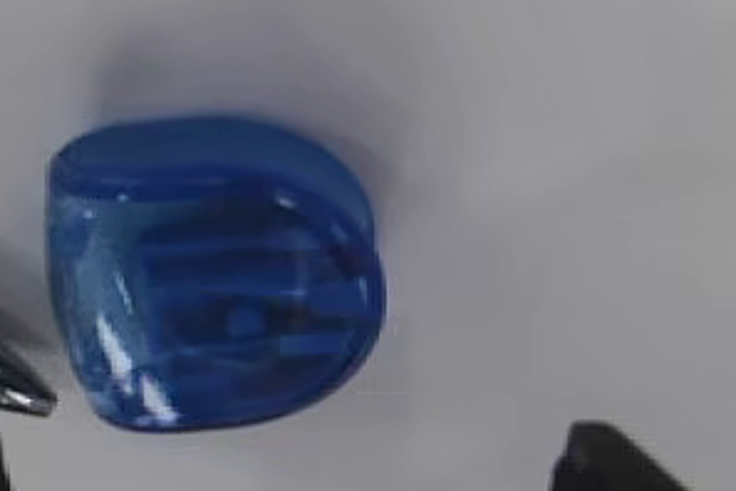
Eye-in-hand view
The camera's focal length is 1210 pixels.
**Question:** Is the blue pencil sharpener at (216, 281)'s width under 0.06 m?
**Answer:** yes

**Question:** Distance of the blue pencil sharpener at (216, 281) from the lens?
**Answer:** 0.142 m

